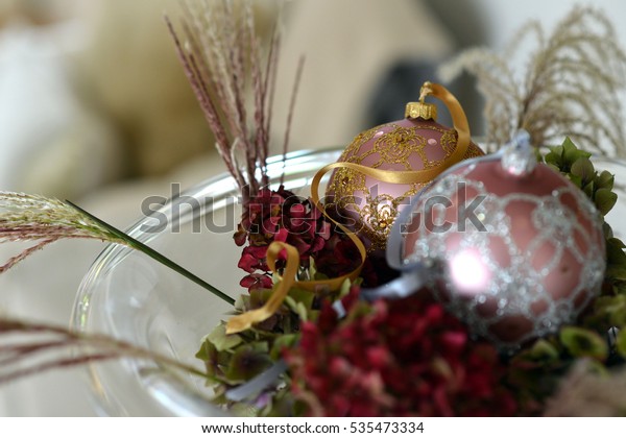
* **the pink glass bauble @ (507, 247) aperture needed (inches):** 3.3
* **length (the dark red flower cluster @ (396, 363)) (inches):** 3.4
